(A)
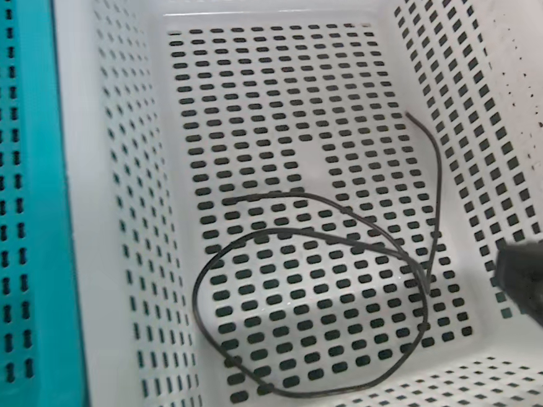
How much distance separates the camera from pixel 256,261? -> 27.0 centimetres
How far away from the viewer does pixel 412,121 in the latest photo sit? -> 32.9 centimetres
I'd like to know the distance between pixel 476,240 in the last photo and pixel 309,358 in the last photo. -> 14.1 centimetres
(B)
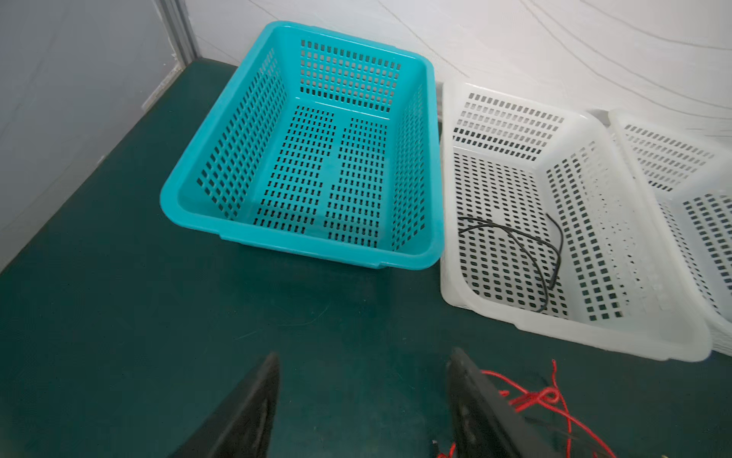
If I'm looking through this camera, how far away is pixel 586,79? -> 42.6 centimetres
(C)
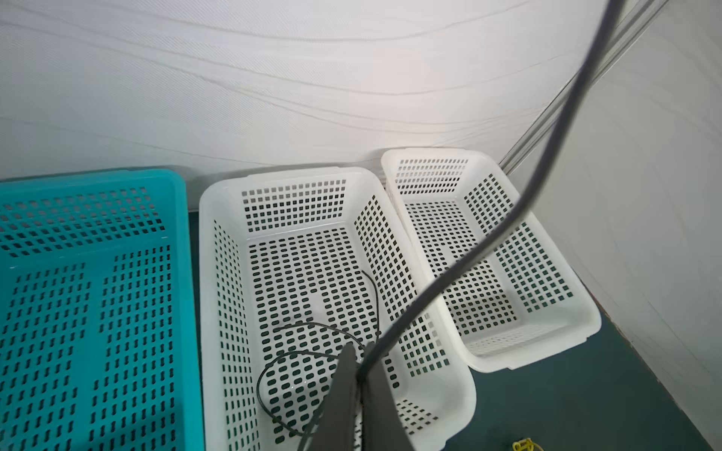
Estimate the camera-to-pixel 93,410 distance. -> 27.7 centimetres
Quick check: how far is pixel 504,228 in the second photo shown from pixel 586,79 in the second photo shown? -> 28.3 centimetres
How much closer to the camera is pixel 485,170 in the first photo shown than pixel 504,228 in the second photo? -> 11.0 centimetres
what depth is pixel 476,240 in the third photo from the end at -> 28.2 centimetres
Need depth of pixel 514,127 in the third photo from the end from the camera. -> 25.6 centimetres
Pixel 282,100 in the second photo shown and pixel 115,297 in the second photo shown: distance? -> 33.7 centimetres
